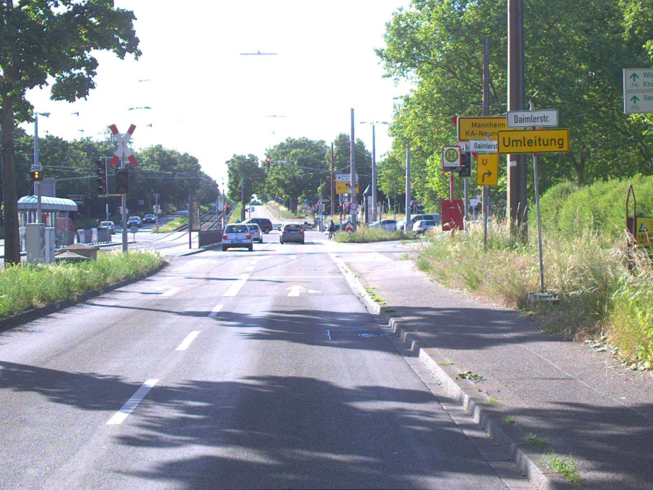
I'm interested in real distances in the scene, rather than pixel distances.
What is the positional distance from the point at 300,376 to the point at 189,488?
5.74 metres

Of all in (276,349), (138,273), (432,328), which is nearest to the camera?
(276,349)

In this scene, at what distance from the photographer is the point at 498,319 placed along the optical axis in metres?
19.7

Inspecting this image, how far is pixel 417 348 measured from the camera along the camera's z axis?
56.9 feet

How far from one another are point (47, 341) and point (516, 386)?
7714mm

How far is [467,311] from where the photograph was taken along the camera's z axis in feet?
70.5

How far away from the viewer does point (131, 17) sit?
89.1ft

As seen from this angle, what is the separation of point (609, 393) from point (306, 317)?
1094 cm

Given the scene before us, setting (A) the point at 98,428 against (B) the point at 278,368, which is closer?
(A) the point at 98,428

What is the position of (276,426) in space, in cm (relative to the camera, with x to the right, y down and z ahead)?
(-38, 136, 1056)

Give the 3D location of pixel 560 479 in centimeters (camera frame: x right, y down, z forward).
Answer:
(135, 134, 807)

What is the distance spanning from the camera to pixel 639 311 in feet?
47.2

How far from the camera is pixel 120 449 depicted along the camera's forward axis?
9.62 metres

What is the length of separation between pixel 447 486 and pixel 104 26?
2026 cm

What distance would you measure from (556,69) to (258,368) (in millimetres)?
65470

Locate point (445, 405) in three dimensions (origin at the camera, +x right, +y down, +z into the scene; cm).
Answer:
(101, 136, 1192)

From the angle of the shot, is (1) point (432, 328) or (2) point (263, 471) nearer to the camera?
(2) point (263, 471)

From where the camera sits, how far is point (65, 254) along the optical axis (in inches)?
1344

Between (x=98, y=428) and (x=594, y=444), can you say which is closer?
(x=594, y=444)

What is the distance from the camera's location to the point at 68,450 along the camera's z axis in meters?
9.49

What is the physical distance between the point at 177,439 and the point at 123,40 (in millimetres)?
18232

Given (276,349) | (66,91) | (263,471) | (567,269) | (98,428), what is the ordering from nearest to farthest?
(263,471) → (98,428) → (276,349) → (567,269) → (66,91)

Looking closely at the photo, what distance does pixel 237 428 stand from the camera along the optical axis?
34.1 ft
